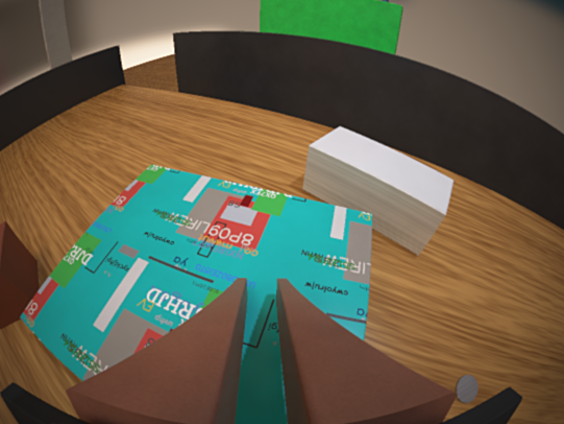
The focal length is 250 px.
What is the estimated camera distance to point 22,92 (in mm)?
281

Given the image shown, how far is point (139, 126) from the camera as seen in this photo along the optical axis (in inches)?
13.08

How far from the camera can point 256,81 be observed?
1.936 ft

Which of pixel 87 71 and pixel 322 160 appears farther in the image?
pixel 87 71

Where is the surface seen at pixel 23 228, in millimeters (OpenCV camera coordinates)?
(-279, 24, 172)

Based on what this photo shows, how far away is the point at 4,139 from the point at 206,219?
0.559m

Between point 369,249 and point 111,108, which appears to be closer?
point 369,249

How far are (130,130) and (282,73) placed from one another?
38.2 cm

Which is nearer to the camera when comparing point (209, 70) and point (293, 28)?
point (209, 70)

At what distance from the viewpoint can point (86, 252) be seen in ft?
0.444

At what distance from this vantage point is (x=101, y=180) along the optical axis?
238mm

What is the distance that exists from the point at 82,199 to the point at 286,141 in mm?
253

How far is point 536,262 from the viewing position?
18.7cm

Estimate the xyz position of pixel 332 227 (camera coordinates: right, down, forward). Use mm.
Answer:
(34, 10, 171)

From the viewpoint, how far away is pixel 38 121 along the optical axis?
0.347 meters

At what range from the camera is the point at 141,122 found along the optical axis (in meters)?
0.343

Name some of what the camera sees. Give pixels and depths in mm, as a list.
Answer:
- coin (466, 389): 111 mm
- block (378, 186): 188 mm
- box (189, 264): 141 mm

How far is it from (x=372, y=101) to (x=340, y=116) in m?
0.087
